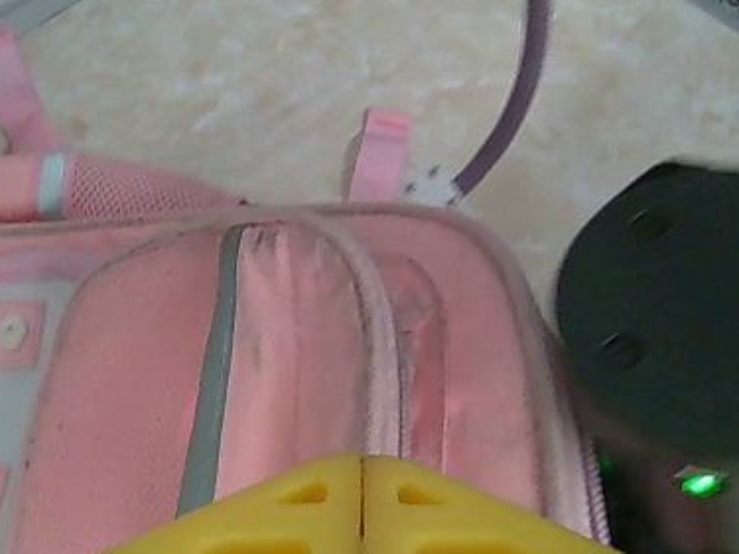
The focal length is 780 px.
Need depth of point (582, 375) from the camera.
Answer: It's roughly 13.5 cm from the lens.
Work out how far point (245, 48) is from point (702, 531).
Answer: They're about 41.2 cm apart.
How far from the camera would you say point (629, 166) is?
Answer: Its depth is about 46.4 cm.
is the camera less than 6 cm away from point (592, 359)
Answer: no
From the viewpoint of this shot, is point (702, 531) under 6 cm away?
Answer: no
